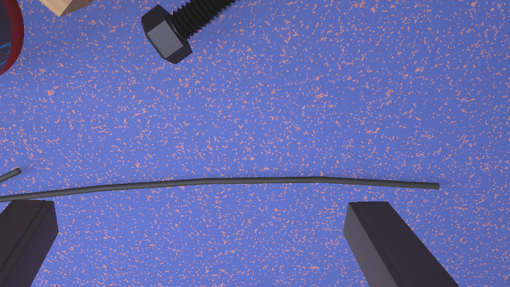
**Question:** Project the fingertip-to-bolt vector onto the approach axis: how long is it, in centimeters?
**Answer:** 10.7 cm

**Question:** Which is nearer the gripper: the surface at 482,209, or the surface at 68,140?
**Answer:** The surface at 68,140

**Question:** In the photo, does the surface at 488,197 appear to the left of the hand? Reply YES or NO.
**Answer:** NO

